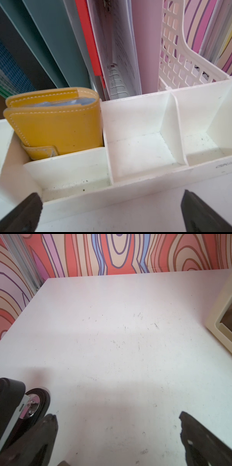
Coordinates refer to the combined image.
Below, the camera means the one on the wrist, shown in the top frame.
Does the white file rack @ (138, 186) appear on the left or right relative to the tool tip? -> Right.
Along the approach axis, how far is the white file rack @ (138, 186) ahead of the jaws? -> 49 millimeters.
